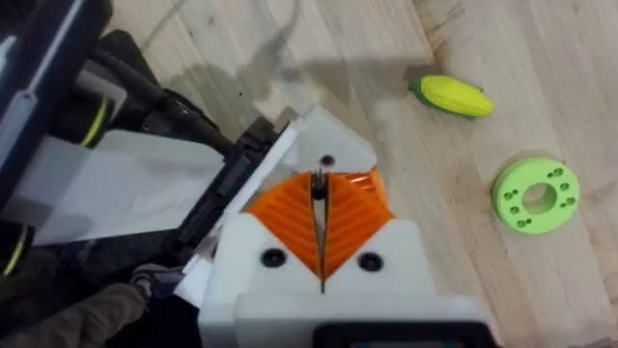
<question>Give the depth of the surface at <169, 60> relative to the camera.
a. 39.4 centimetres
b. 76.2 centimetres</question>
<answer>a</answer>
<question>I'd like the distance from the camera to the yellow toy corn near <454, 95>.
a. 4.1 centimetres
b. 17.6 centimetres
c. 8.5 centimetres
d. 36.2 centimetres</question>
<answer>d</answer>
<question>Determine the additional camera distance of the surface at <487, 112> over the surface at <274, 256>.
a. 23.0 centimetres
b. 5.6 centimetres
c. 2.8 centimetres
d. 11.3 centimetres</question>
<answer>a</answer>
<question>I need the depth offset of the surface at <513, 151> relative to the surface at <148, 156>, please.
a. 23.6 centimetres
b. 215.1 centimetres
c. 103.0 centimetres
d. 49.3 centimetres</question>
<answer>a</answer>
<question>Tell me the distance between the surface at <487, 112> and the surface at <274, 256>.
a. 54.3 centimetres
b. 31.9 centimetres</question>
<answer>b</answer>
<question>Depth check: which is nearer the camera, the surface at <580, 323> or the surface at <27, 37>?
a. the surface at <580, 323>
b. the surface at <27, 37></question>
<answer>b</answer>
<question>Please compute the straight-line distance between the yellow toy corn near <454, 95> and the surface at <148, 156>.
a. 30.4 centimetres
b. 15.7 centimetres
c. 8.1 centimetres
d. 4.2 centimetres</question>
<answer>a</answer>
